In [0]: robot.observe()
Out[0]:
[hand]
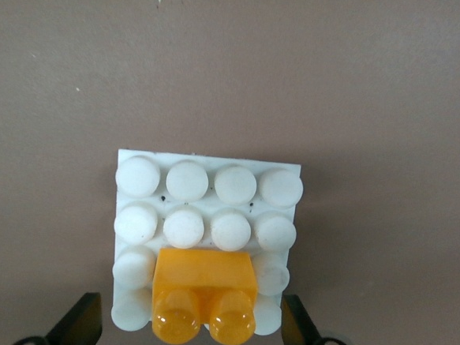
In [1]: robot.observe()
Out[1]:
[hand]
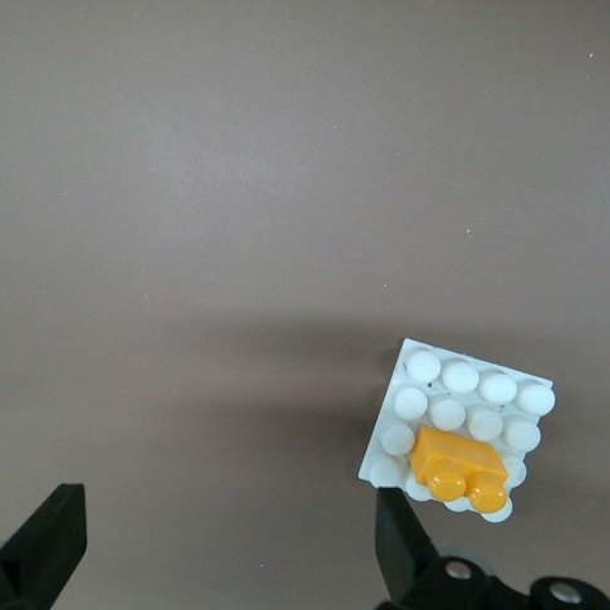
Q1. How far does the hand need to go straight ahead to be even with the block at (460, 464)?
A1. Estimated 19.8 cm.

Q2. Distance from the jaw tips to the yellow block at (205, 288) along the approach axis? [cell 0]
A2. 1.5 cm from the fingertips.

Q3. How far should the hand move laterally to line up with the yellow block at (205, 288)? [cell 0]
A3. Estimate: 0.6 cm right.

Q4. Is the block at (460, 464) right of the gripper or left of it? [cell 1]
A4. Confirmed: right.

